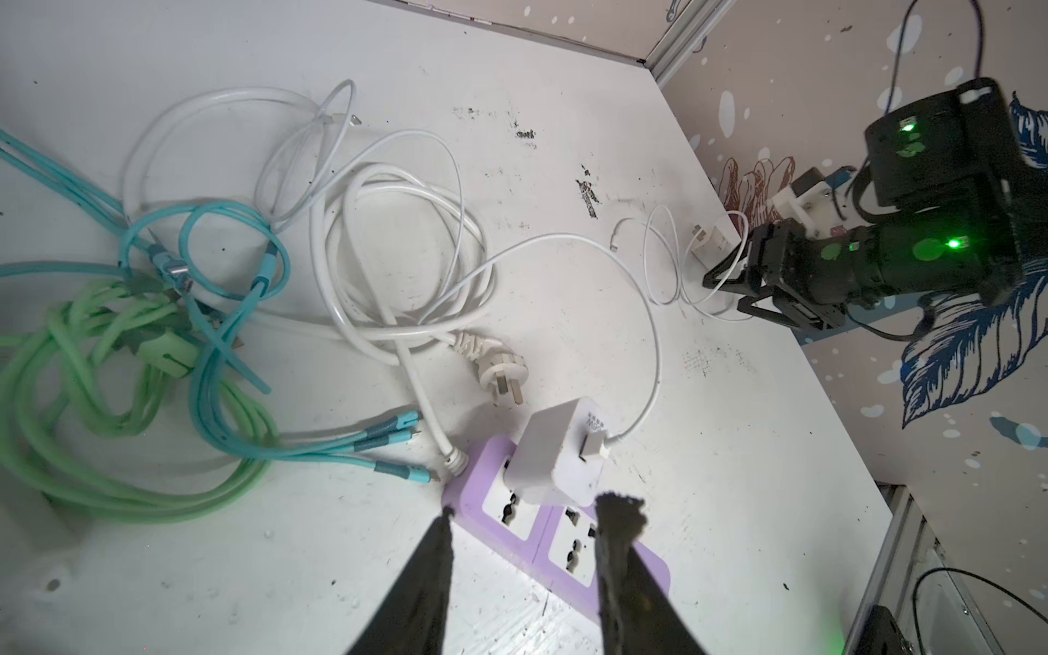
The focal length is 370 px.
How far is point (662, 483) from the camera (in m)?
0.316
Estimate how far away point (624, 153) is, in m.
0.481
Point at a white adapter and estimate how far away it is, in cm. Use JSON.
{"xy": [551, 476], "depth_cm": 18.0}
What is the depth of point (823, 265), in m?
0.322
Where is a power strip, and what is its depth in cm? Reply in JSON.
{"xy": [540, 535], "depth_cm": 21.8}
